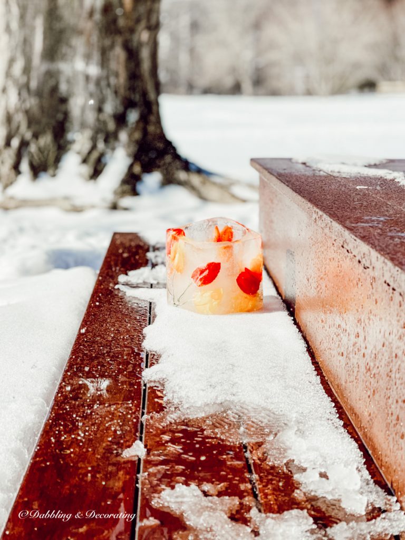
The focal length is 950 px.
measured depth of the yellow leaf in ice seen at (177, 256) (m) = 1.46
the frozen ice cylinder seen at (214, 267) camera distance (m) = 1.44
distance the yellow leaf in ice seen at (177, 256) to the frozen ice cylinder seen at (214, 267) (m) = 0.06
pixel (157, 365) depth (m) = 1.29
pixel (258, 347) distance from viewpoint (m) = 1.36
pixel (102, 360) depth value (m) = 1.32
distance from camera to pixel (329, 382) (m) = 1.27
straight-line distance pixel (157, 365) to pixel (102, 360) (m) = 0.08
